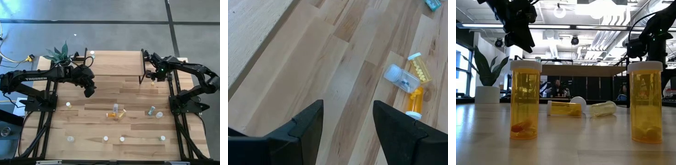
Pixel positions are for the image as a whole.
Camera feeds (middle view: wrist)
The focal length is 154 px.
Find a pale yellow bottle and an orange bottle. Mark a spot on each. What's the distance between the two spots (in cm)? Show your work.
Pale yellow bottle: pixel (419, 69), depth ≈ 32.8 cm
Orange bottle: pixel (413, 101), depth ≈ 30.1 cm
Difference across the image ≈ 7.0 cm
Depth difference = 32.8 - 30.1 = 2.7 cm
Distance = √(difference across the image² + depth difference²) = √(7.0² + 2.7²) = 7.5 cm
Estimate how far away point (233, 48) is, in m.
0.131
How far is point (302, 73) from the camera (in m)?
0.289
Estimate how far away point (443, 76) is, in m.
0.343
